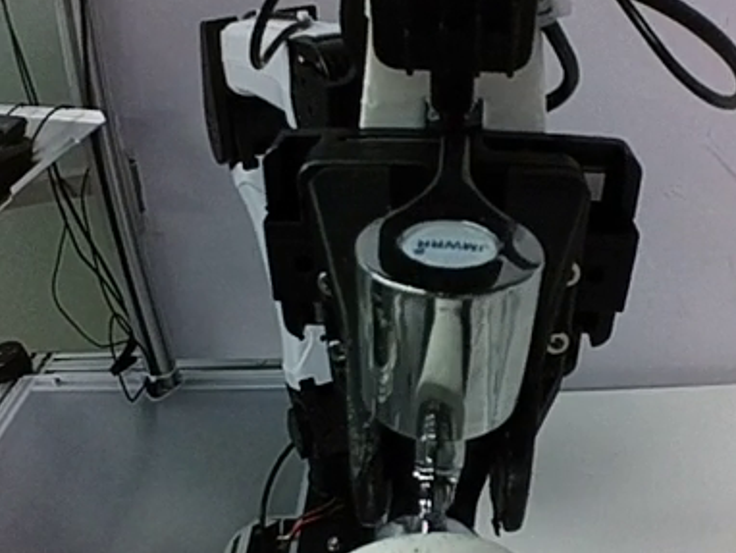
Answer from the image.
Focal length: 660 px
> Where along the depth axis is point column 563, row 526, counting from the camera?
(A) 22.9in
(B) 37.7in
A
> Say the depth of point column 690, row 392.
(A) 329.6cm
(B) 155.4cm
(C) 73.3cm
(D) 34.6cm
C
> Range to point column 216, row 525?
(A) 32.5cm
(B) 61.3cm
B
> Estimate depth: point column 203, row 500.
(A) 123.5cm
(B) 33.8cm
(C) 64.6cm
C
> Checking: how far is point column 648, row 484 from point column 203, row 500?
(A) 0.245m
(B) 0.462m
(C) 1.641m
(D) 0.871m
B
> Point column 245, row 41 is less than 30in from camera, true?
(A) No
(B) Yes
B
